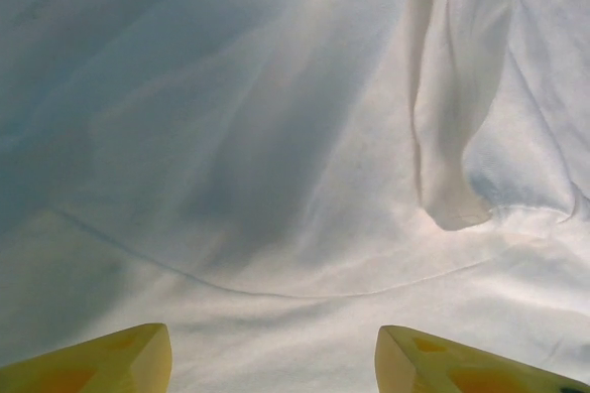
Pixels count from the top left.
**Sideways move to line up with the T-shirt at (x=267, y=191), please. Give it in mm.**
2 to the left

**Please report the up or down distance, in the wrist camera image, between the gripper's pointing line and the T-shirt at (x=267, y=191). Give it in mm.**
16 up

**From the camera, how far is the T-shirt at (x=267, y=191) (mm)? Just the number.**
131

